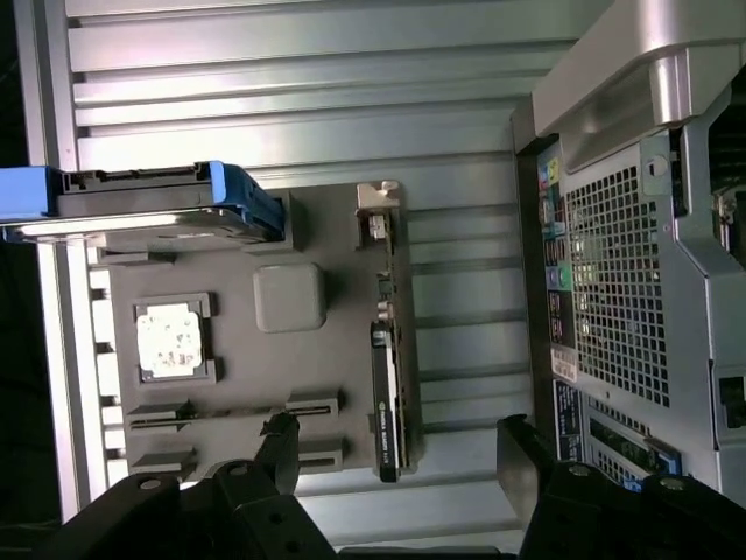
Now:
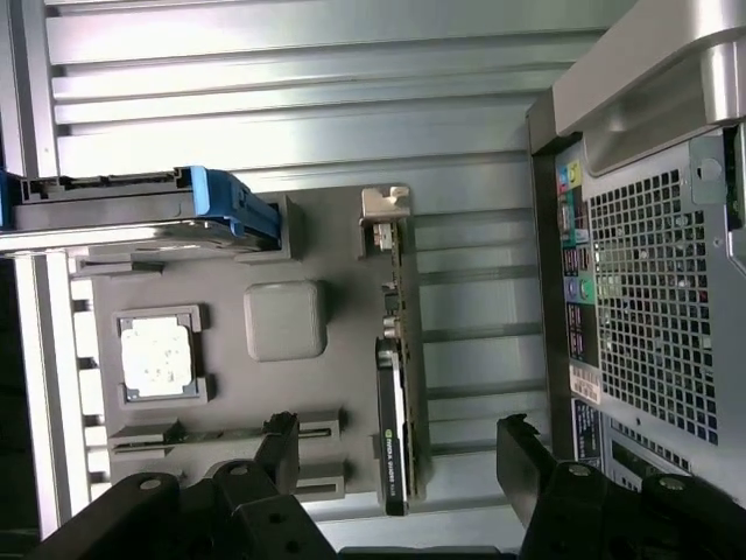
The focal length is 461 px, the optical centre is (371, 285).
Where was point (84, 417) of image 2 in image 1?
[101, 397]
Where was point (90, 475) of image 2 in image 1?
[106, 452]
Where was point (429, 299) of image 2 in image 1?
[421, 288]
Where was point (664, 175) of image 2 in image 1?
[625, 171]
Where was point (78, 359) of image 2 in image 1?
[96, 344]
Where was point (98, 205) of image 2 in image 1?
[129, 195]
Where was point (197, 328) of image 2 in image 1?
[207, 314]
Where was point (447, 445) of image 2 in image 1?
[438, 423]
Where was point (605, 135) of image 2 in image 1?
[579, 136]
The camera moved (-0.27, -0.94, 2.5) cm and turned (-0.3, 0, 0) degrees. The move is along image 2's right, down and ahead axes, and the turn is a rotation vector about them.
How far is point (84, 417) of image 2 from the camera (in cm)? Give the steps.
Same point in image 1: (101, 397)
Lens distortion: small
Corrected for the turn = (101, 397) rotated by (0.3, 0, 0) degrees = (101, 394)
Disparity in y = 394 - 417 = -23 px
Pixels from centre = 394 - 285 = 109 px
Depth = (focal length * move down - pixels from centre * move ahead) / disparity = (461 * (-0.94) - 109 * 2.5) / (-23) = (-433.34 - 272.5) / (-23) = -705.84 / (-23) = 30.7 cm
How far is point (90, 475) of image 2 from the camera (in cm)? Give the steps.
Same point in image 1: (106, 452)
Lens distortion: small
Corrected for the turn = (106, 452) rotated by (0.3, 0, 0) degrees = (106, 449)
Disparity in y = 449 - 475 = -26 px
Pixels from centre = 449 - 285 = 164 px
Depth = (focal length * move down - pixels from centre * move ahead) / disparity = (461 * (-0.94) - 164 * 2.5) / (-26) = (-433.34 - 410) / (-26) = -843.34 / (-26) = 32.4 cm
